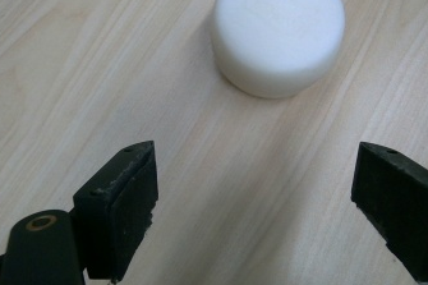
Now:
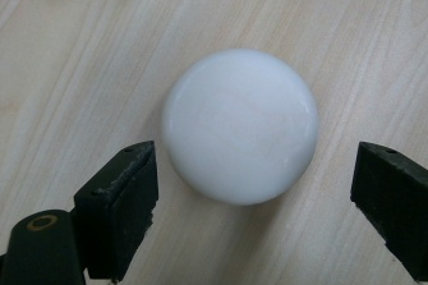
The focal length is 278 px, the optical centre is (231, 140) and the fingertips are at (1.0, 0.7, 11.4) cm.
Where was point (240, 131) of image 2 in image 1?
[280, 16]
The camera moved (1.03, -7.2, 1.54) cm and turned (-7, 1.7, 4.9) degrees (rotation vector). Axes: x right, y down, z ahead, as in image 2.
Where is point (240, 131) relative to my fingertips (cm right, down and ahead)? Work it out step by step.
Match in image 1: (280, 16)
Lens distortion: small
Without the rotation = (280, 16) rotated by (7, -1.7, -4.9) degrees = (262, -30)
Disparity in y = -30 - 131 = -161 px
Pixels from centre = -30 - 140 = -170 px
Depth = (focal length * move down - pixels from centre * move ahead) / disparity = (278 * (-7.2) - (-170) * 1.54) / (-161) = (-2001.6 - (-261.8)) / (-161) = -1739.8 / (-161) = 10.8 cm
Right of the camera = (x - centre x) * depth / focal length = (240 - 231) * 10.8 / 278 = 0.3 cm
Down from the camera = (y - centre y) * depth / focal length = (131 - 140) * 10.8 / 278 = -0.3 cm
Offset = (right, down, depth) - fingertips = (0.3, -0.3, 10.8) - (1.0, 0.7, 11.4) = (-0.7, -1.0, -0.6) cm
Between the fingers? maybe
